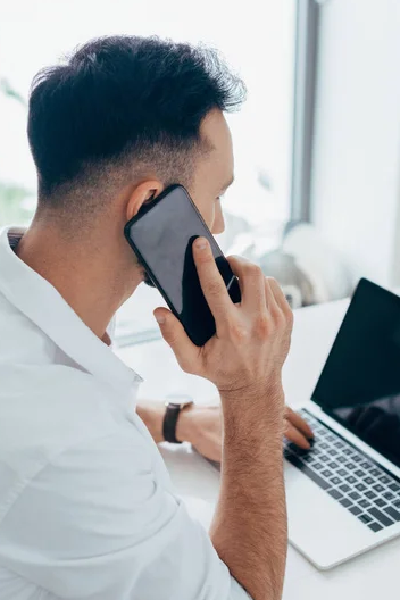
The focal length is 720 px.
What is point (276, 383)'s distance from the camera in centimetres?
86

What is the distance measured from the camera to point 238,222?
6.78 feet

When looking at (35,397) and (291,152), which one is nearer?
(35,397)

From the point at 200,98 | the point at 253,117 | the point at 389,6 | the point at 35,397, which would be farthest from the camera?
the point at 253,117

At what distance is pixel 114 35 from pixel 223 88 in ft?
0.46

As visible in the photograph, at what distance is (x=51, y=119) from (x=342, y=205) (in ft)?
4.43

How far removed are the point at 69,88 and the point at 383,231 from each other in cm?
125

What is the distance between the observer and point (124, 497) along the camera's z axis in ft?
2.08

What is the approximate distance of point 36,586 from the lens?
65 centimetres

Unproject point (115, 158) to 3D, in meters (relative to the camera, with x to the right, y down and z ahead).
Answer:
(-0.09, -0.15, 0.77)

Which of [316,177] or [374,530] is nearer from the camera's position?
[374,530]

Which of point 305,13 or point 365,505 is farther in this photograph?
point 305,13

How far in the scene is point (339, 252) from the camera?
6.59ft

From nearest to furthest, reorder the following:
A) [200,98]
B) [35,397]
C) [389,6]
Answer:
1. [35,397]
2. [200,98]
3. [389,6]

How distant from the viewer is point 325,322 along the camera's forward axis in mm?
1443

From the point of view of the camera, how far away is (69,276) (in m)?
0.78

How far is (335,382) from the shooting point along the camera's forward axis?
111cm

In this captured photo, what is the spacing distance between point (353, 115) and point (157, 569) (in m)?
1.52

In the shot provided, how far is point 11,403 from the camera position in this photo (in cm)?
64

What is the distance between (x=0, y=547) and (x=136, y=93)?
1.56 feet

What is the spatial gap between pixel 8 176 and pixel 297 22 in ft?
2.88

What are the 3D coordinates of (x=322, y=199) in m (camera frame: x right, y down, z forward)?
(0.36, -0.29, 2.09)

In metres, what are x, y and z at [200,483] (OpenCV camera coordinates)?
(0.00, 0.25, 0.99)
